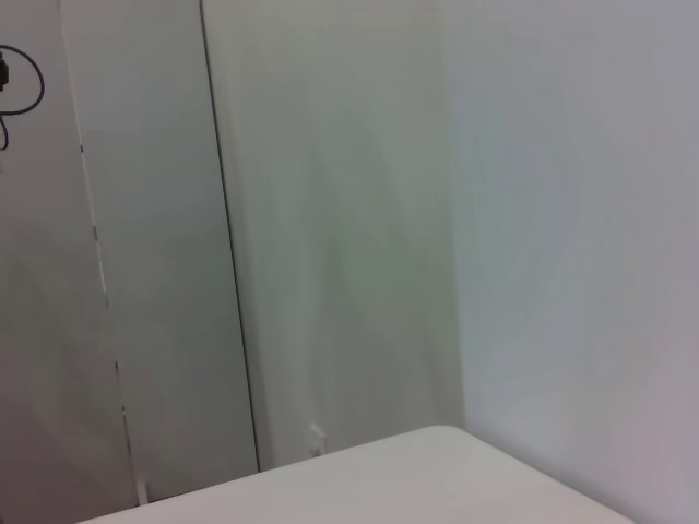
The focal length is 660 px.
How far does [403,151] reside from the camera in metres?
0.81

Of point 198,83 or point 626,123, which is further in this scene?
point 198,83

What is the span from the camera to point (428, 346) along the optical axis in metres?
0.82

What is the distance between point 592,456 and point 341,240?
0.51 m

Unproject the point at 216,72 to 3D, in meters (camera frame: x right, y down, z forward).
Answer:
(-0.268, -0.366, 1.272)

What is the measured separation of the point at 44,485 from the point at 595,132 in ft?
4.14

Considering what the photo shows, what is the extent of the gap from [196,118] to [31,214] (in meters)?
0.36

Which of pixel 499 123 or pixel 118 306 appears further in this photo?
pixel 118 306

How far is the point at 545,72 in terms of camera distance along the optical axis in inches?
20.74

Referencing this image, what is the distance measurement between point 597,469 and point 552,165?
26.9 centimetres

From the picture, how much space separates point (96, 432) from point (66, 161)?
54.1 cm

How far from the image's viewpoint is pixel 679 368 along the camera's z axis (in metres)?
0.47

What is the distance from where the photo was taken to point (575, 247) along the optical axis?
1.750 ft

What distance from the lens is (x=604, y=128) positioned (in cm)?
48.7

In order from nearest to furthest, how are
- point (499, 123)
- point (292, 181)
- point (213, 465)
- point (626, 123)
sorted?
point (626, 123), point (499, 123), point (292, 181), point (213, 465)

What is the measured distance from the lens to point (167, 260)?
4.405 ft

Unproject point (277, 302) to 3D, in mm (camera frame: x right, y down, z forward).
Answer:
(-147, 73, 1227)

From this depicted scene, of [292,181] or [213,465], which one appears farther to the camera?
[213,465]

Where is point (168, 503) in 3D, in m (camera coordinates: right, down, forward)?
(-0.184, 0.235, 0.652)

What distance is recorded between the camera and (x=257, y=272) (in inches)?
50.49

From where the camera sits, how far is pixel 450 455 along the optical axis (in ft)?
2.32

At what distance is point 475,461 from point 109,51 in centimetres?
100.7

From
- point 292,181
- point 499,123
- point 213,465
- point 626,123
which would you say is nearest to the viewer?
point 626,123
